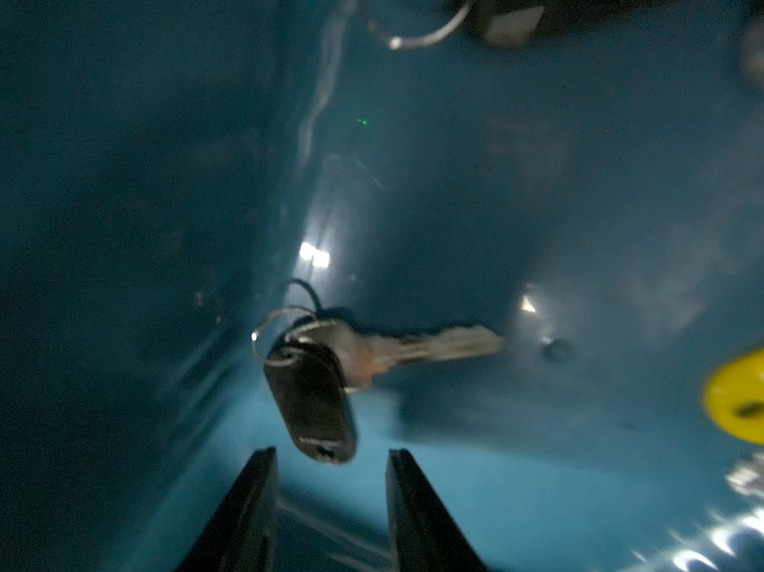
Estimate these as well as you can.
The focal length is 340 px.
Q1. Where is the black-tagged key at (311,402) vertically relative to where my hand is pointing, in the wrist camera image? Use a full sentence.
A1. Looking through the wrist camera, the vertical separation between the gripper's forward line and the black-tagged key at (311,402) is 0.5 inches up.

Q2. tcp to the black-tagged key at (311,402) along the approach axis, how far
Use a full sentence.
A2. The along-axis distance from the fingertips to the black-tagged key at (311,402) works out to 0.3 inches.

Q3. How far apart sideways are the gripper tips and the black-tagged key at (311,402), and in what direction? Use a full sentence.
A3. Relative to the jaws, the side-to-side position of the black-tagged key at (311,402) is 0.4 inches left.

